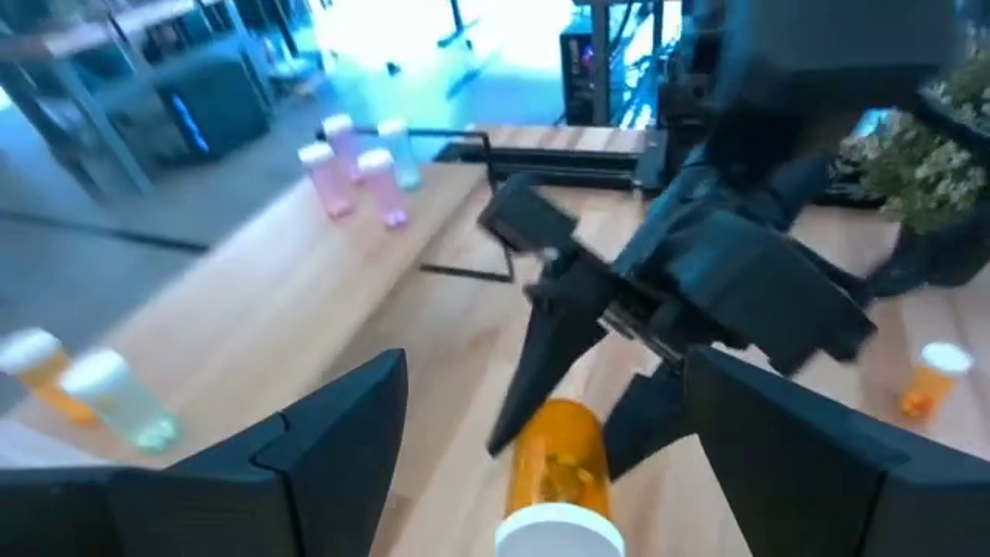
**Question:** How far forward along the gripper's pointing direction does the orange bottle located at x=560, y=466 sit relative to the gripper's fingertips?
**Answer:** ~2.4 in

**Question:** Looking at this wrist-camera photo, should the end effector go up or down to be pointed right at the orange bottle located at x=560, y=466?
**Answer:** down

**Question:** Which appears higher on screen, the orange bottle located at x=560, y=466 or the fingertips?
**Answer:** the fingertips

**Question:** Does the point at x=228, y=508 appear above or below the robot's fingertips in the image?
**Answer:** below

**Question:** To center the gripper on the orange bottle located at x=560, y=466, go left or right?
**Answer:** right

